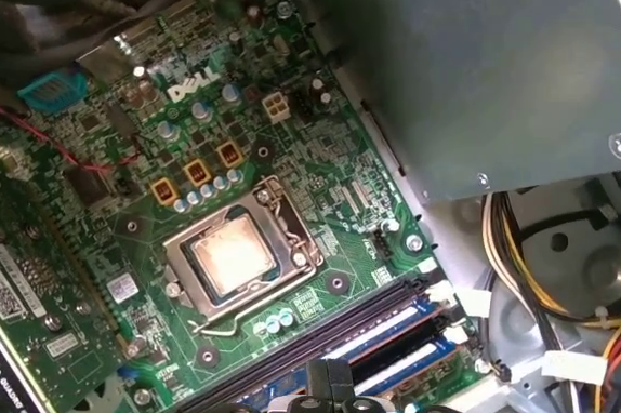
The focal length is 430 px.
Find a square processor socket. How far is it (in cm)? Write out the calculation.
Pixel: (253, 250)
Endpoints: (183, 292), (301, 219)
Apparent size = √((301 - 183)² + (292 - 219)²) = 139 px
True size ≈ 6.8 cm
Depth = focal length × true size / apparent size = 430 × 6.8 / 139 = 21.0 cm
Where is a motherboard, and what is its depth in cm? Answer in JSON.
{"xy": [198, 213], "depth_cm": 21.0}
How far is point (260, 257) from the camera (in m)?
0.208
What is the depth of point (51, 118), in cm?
21.0
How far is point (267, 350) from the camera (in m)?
0.215
